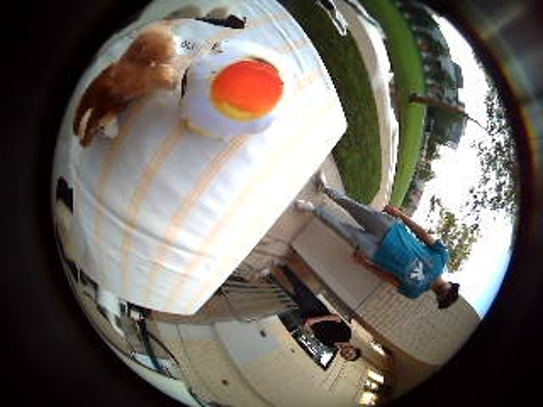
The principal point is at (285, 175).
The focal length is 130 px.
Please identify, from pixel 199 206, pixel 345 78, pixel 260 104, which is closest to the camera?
pixel 260 104

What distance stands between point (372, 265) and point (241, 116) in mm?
1278

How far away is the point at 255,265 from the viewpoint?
4.976 feet

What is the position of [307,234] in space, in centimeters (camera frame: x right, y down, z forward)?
(35.4, 65.1, 169.0)

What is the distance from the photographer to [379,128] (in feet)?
6.137

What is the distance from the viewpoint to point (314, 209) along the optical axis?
1427 mm

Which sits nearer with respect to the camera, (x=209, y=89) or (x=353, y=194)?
(x=209, y=89)

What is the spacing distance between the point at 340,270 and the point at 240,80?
65.93 inches

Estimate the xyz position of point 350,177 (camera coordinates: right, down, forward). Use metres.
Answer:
(1.097, -0.174, 1.900)

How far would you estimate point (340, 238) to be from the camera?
142.3cm

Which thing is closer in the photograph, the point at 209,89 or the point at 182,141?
the point at 209,89

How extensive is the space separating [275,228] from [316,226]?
60.3 centimetres

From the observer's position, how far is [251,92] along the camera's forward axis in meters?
0.086

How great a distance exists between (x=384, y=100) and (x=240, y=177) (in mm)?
3003

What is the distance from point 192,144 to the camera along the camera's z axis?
0.418 feet

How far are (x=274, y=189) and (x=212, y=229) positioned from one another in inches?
4.90

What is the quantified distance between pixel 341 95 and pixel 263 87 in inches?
62.08

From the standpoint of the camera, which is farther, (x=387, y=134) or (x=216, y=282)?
(x=387, y=134)

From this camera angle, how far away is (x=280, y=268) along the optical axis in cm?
176.5

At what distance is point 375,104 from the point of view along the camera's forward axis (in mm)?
1529

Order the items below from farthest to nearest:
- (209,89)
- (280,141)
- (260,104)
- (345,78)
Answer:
(345,78)
(280,141)
(260,104)
(209,89)

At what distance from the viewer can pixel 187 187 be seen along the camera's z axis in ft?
0.464

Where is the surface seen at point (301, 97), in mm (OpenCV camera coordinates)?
(31, -149, 180)
